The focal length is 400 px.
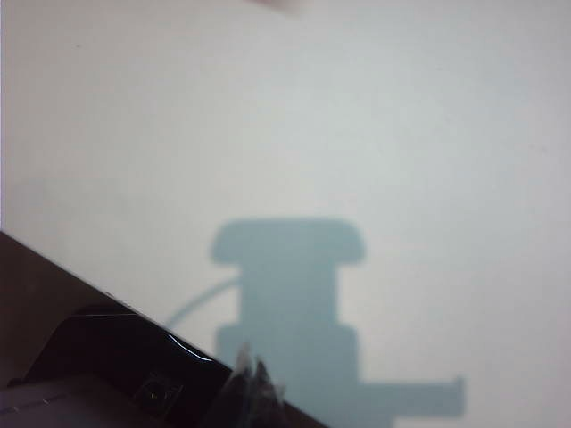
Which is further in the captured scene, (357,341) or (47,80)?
(47,80)

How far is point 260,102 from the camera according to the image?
0.259 m

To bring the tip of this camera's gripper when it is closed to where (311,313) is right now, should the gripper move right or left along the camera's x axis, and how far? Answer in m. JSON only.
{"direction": "right", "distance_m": 0.021}

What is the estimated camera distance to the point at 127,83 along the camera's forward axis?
0.265 m

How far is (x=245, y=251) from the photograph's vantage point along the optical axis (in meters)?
0.241

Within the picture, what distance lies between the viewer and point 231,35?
269 mm

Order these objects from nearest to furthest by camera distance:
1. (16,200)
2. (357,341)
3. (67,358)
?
(357,341) < (16,200) < (67,358)

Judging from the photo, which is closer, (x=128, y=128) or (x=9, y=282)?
(x=128, y=128)

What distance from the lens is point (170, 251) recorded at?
24.3 centimetres

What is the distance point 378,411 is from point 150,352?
742mm

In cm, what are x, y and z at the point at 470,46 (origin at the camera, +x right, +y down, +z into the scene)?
(11.5, -10.6, 26.1)

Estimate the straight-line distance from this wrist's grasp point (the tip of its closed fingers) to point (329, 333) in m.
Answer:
0.142

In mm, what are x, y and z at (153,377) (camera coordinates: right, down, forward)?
(-283, 340, 839)

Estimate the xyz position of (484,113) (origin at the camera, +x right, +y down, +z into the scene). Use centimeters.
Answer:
(12.0, -6.1, 25.2)

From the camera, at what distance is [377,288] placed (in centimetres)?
23.4

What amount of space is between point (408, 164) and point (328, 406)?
0.482 ft

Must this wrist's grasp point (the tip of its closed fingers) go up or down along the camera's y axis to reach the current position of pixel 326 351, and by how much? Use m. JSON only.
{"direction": "down", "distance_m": 0.041}

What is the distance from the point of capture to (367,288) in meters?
0.235

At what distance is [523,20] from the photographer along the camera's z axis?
0.263 metres

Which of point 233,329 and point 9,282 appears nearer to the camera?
point 233,329

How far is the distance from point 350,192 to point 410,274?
0.195ft

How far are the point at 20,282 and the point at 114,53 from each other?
0.961m

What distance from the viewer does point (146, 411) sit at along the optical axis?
2.677 ft

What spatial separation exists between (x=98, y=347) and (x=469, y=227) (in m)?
0.838

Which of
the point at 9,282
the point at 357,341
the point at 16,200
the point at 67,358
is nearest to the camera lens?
the point at 357,341

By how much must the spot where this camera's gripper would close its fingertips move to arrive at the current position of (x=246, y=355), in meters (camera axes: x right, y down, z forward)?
(-0.016, 0.044, 0.134)

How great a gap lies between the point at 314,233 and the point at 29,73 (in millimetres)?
215
